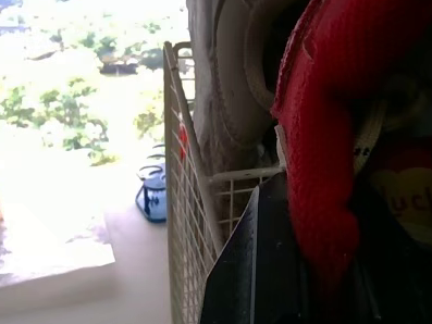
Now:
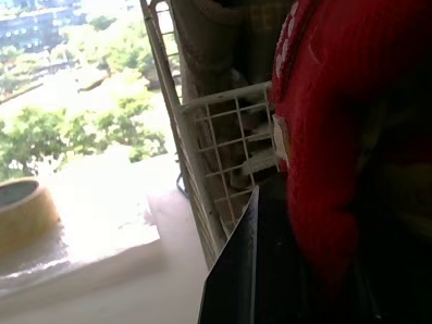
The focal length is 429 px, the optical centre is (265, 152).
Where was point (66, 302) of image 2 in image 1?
[5, 320]
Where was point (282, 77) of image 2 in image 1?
on the gripper
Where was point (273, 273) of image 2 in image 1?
on the gripper
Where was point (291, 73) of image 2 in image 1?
on the gripper
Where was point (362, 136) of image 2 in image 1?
on the gripper
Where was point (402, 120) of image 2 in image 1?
on the gripper
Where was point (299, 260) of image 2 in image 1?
on the gripper
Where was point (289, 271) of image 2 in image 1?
on the gripper
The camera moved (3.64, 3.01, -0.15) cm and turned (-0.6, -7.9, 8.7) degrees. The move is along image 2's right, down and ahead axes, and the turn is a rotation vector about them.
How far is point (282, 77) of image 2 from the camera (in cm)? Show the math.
In image 1: it moves with the camera, so can't triangulate
Depth ~ 8.2 cm
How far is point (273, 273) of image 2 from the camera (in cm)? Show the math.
In image 1: it moves with the camera, so can't triangulate
Depth ~ 5.8 cm
